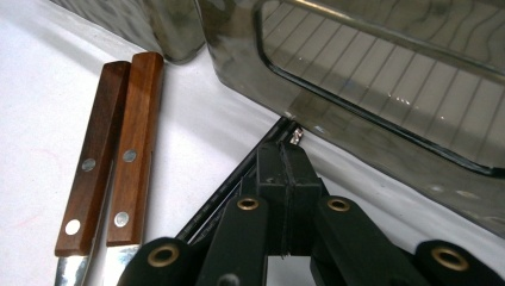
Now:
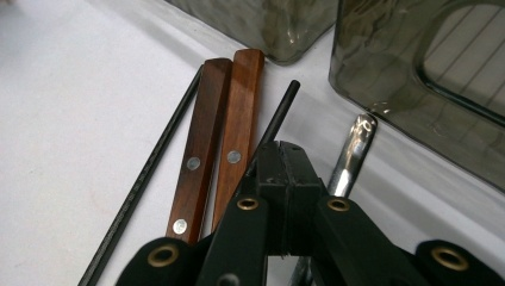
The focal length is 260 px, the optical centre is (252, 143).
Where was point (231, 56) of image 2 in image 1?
[130, 59]
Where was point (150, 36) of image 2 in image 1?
[48, 44]
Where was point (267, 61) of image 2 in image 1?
[165, 62]
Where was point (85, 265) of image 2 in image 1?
out of view
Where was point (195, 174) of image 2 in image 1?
[90, 175]
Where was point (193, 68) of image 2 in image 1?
[93, 74]
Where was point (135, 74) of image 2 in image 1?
[31, 84]
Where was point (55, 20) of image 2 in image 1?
out of view
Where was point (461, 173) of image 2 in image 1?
[327, 144]
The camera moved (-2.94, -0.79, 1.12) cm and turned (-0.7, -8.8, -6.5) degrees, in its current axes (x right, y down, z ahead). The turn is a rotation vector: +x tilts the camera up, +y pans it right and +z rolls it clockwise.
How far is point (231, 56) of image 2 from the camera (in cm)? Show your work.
Same point in image 1: (130, 59)
Lens distortion: small
Without the rotation = (130, 59) rotated by (0.7, 8.8, 6.5) degrees = (185, 50)
Disparity in x = 185 - 231 = -46 px
Pixels from centre = 185 - 252 = -67 px
Depth = (focal length * move right - pixels from centre * move ahead) / disparity = (260 * (-2.94) - (-67) * 1.12) / (-46) = (-764.4 - (-75.04)) / (-46) = -689.36 / (-46) = 15.0 cm
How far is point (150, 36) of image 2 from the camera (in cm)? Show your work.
Same point in image 1: (48, 44)
Lens distortion: small
Without the rotation = (48, 44) rotated by (0.7, 8.8, 6.5) degrees = (116, 32)
Disparity in x = 116 - 150 = -34 px
Pixels from centre = 116 - 252 = -136 px
Depth = (focal length * move right - pixels from centre * move ahead) / disparity = (260 * (-2.94) - (-136) * 1.12) / (-34) = (-764.4 - (-152.32)) / (-34) = -612.08 / (-34) = 18.0 cm
